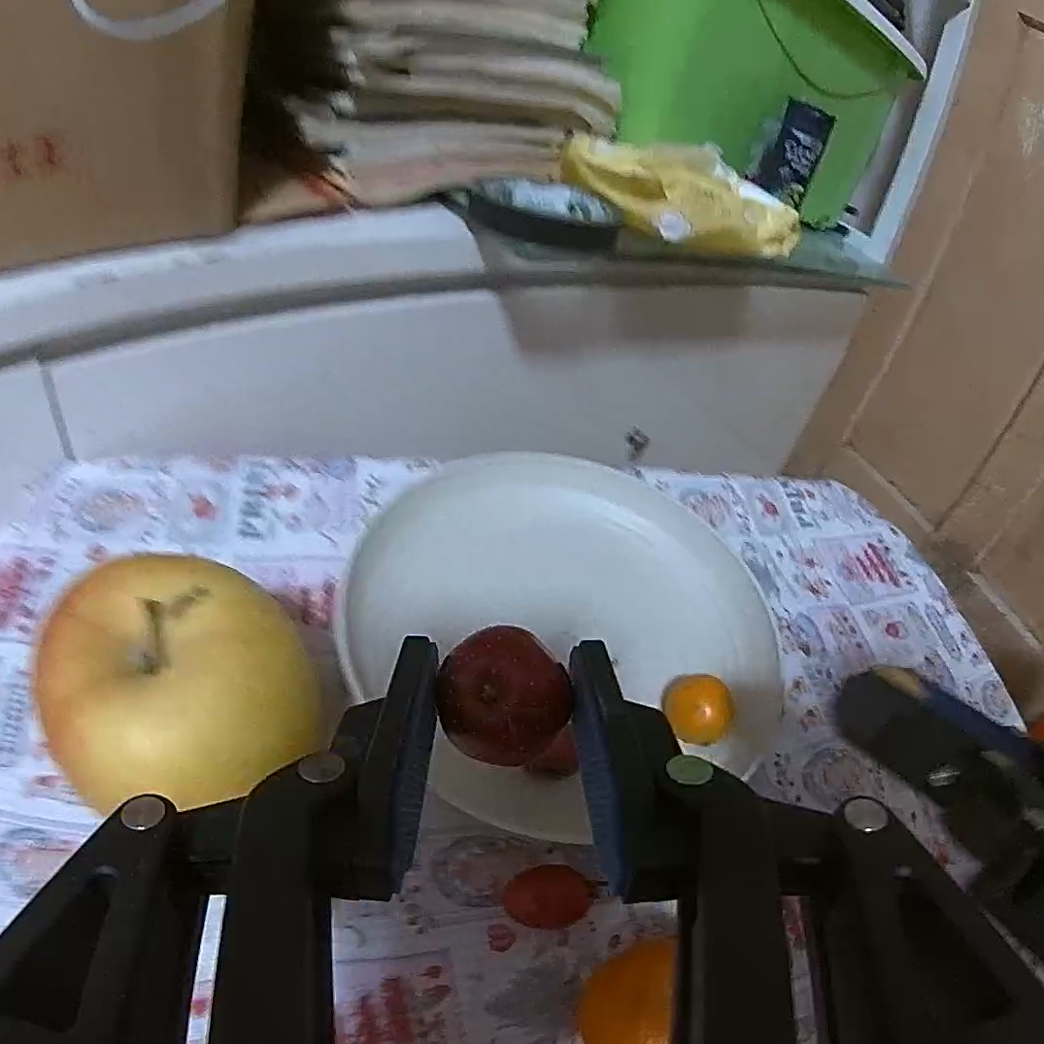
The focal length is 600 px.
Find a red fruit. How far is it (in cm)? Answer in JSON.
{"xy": [501, 696], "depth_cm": 10.8}
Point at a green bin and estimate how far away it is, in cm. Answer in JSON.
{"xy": [718, 21], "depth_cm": 31.2}
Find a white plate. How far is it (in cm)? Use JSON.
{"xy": [560, 548], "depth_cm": 29.0}
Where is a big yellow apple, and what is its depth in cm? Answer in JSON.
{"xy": [172, 675], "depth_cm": 13.3}
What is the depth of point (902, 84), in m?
0.43
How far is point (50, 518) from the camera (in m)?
0.24
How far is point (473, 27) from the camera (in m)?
0.29
